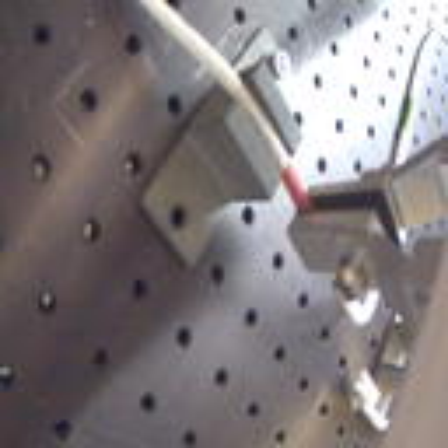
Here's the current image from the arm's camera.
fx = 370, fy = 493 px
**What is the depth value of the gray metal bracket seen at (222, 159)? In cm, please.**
13.4 cm

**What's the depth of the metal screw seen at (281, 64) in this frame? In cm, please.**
16.1 cm

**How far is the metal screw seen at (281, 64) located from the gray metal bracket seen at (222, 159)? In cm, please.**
5.3 cm

